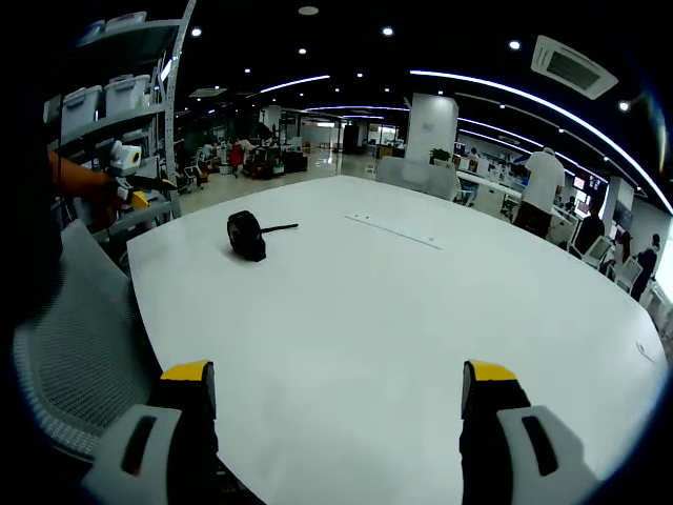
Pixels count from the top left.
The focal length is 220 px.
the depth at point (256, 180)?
430.7 centimeters
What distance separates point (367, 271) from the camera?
41.3 centimeters
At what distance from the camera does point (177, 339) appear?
23.5 centimeters
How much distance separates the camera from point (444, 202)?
95.7 centimeters
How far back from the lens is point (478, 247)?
54.9 centimeters
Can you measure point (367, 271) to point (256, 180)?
462.7 centimeters
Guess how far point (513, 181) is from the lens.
400.2 centimeters
